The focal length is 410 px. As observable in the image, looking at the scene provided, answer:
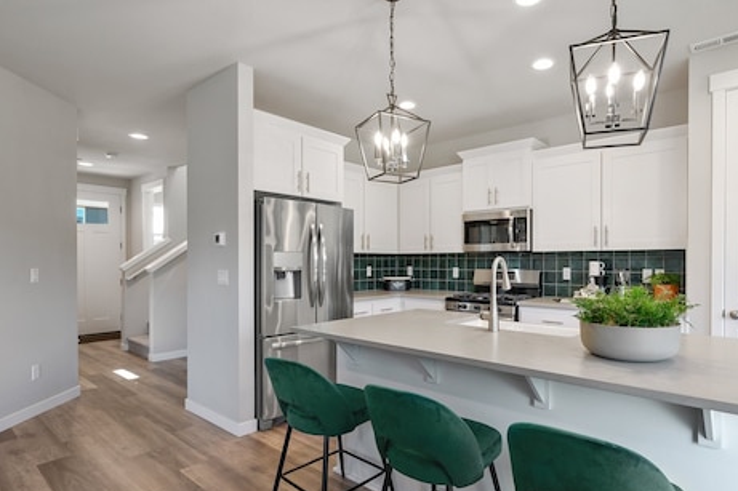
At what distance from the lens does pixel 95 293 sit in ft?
25.2

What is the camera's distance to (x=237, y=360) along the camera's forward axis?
10.7 feet

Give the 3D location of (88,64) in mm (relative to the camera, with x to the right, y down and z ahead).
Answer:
(-2056, -1344, 3495)

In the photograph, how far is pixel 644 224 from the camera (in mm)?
3263

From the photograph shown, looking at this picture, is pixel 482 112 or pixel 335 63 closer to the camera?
pixel 335 63

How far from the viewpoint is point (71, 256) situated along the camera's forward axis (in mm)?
4415

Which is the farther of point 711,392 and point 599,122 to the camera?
point 599,122

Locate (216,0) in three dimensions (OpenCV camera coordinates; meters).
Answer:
(-0.83, -1.38, 2.55)

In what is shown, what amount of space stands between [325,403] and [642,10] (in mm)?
2816

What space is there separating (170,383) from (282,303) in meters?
2.19

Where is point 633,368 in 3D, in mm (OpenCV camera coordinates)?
(908, 423, 1291)

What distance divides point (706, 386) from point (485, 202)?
3.33 m

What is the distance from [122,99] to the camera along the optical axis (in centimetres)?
417

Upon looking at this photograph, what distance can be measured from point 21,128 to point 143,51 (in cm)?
148

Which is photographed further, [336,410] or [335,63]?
[335,63]

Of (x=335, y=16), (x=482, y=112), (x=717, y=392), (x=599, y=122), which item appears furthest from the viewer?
(x=482, y=112)

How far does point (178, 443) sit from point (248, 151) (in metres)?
2.22

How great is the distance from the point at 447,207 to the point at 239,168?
236cm

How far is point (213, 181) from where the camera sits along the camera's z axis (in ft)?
11.7

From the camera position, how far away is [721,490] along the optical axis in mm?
1176

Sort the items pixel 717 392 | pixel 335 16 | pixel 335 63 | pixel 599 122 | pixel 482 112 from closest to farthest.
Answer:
1. pixel 717 392
2. pixel 599 122
3. pixel 335 16
4. pixel 335 63
5. pixel 482 112

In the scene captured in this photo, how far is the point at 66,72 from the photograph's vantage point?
12.1 feet

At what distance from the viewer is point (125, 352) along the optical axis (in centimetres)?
639
